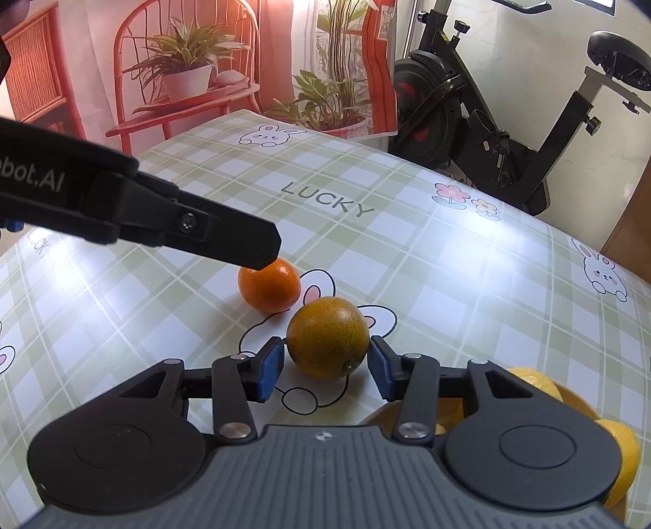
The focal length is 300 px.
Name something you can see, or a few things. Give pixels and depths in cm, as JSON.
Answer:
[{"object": "plant backdrop", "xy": [195, 65], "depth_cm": 61.5}, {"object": "dull brownish orange", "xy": [328, 337], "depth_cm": 12.3}, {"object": "bright orange", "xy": [269, 290], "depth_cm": 17.3}]

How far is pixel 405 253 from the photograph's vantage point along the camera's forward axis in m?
0.23

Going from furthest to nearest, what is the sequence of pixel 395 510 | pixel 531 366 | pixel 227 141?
pixel 227 141 > pixel 531 366 > pixel 395 510

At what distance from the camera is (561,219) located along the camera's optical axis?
86.9 cm

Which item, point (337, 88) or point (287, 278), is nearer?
point (287, 278)

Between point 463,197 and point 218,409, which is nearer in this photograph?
point 218,409

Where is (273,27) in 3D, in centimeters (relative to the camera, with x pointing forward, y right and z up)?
(65.0, -14.1, 68.2)

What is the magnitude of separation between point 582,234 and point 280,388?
118.3 centimetres

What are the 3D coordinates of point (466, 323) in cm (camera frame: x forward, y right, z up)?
(18.6, 9.6, -3.7)

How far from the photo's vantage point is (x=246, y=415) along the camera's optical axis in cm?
6.4

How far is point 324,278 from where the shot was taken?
0.698 feet

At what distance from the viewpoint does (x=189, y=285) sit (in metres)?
0.21

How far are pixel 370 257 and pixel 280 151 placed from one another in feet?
0.68

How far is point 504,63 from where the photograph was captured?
818 millimetres

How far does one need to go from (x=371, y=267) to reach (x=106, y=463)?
0.663ft

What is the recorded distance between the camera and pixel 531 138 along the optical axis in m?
0.88

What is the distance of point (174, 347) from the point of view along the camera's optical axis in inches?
6.73

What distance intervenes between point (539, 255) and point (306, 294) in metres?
0.22
